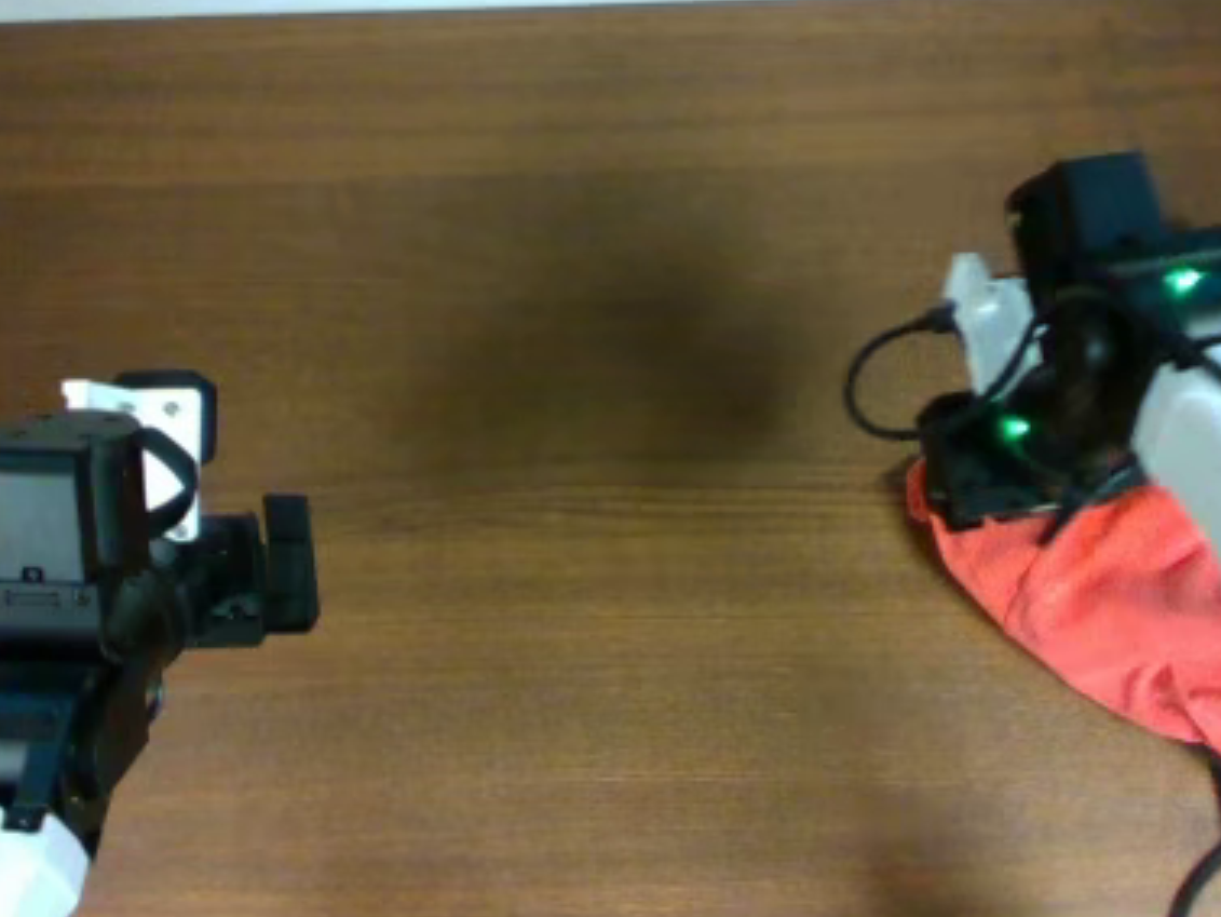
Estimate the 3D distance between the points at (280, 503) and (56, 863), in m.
0.235
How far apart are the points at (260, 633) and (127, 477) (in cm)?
13.6
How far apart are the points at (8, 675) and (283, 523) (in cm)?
19.6
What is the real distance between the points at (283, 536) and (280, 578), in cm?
2.0
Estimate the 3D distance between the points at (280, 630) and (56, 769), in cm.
21.5
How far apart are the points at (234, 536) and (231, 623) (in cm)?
4.3
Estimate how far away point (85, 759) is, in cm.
52.2
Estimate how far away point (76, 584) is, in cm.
55.8
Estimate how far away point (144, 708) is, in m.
0.572
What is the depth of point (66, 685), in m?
0.521
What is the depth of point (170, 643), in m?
0.636
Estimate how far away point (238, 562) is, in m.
0.684
